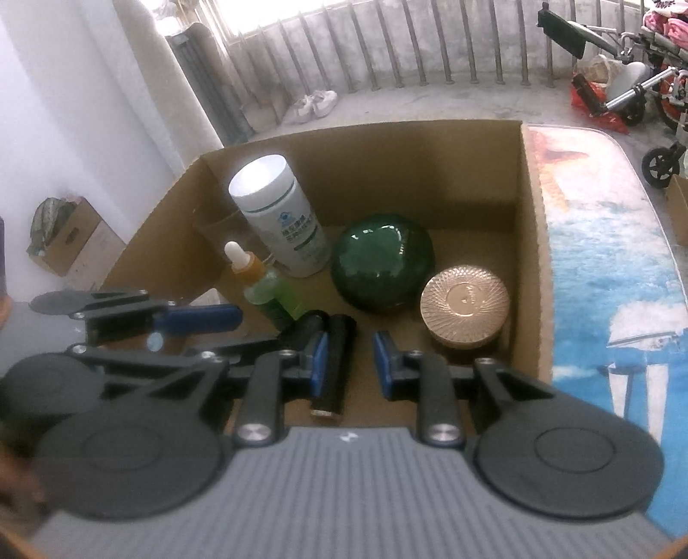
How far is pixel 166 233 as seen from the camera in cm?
28.2

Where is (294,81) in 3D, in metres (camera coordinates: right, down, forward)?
(-0.376, -1.249, 1.918)

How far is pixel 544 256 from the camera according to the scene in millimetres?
120

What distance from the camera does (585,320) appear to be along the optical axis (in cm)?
20.0

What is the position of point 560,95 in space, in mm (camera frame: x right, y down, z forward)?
(1119, -899, 1256)

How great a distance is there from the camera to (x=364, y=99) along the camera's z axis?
1734mm

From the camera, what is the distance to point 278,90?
187.9cm

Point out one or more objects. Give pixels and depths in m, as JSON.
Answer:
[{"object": "black cylinder", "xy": [335, 366], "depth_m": 0.221}, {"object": "blue printed tabletop", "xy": [601, 258], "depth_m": 0.223}, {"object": "key fob", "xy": [302, 328], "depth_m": 0.245}]

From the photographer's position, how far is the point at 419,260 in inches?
8.90

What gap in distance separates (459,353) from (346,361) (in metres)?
0.082

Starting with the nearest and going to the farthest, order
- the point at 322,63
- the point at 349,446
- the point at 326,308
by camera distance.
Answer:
the point at 349,446, the point at 326,308, the point at 322,63

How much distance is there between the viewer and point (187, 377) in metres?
0.077

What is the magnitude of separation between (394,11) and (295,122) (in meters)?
0.903

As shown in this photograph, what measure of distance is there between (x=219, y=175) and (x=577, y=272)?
37.1cm

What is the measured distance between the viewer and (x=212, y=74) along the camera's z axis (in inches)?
48.79

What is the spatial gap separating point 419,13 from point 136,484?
197.6cm

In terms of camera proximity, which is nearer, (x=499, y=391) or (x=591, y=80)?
(x=499, y=391)

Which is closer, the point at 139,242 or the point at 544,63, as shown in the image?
the point at 139,242
